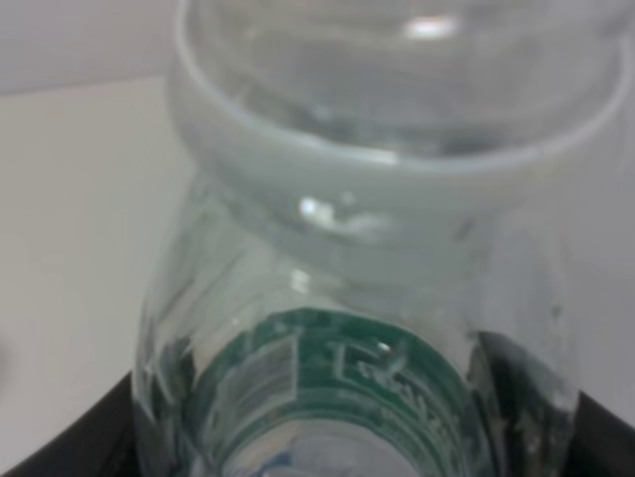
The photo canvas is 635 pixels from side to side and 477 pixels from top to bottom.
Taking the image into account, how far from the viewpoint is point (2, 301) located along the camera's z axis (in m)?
0.388

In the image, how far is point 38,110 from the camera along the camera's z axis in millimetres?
514

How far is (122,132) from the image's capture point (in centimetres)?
50.2

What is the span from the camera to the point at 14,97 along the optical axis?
52.2 cm

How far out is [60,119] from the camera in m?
0.508
